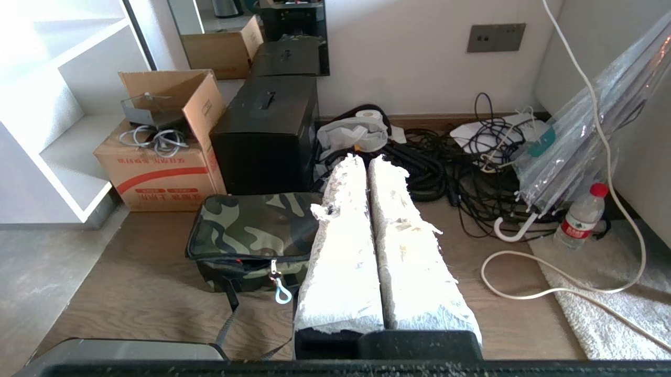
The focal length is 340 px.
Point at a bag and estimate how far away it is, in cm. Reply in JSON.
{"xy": [255, 229], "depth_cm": 78.1}
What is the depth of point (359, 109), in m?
1.320
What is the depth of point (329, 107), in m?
1.333
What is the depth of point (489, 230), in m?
0.971
